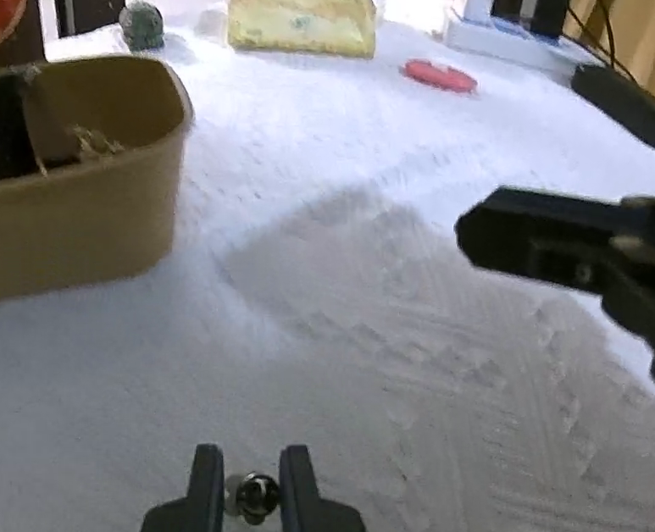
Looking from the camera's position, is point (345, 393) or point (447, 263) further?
point (447, 263)

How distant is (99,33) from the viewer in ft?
1.381

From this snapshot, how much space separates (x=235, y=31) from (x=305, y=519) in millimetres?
384

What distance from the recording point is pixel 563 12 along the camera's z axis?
18.20 inches

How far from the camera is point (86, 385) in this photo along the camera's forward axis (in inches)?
6.12

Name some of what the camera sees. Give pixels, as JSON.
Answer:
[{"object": "small silver ring", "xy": [257, 495]}]

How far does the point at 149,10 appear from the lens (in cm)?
38.2

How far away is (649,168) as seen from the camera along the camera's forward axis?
1.180 ft

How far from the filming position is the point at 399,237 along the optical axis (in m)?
0.236

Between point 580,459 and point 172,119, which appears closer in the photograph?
point 580,459

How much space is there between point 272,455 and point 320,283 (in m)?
0.078

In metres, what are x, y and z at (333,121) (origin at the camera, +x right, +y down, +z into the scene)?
(0.005, -0.089, 0.314)

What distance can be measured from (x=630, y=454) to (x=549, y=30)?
46.2cm

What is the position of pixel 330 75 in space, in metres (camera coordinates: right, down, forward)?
(0.006, -0.142, 0.371)

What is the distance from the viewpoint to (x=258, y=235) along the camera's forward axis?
22.4cm

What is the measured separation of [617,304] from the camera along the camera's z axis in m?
0.104

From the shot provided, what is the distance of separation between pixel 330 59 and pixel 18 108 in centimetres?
29.2

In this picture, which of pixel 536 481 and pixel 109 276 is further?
pixel 109 276
